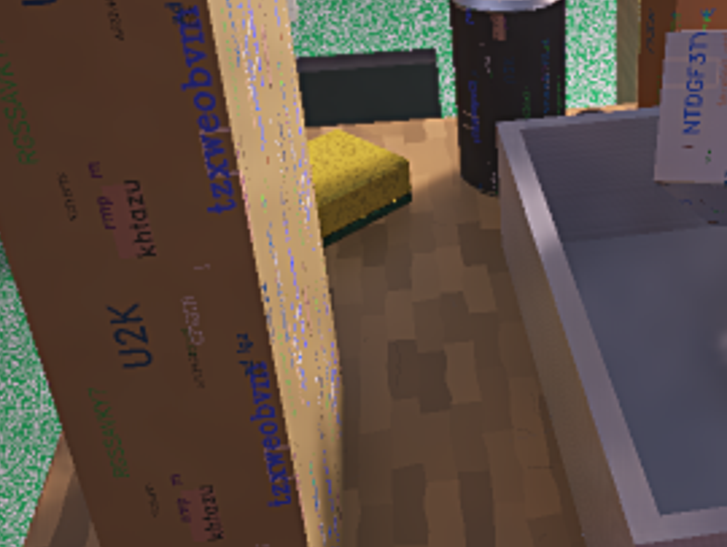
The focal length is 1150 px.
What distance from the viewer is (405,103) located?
2.097 meters

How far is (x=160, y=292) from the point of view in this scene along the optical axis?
0.288 metres

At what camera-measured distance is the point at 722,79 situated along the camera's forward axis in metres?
0.468

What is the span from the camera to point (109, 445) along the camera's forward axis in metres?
0.314

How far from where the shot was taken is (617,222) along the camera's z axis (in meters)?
0.620

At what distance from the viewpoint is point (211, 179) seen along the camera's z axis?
0.272m

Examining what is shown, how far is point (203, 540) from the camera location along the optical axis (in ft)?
1.095
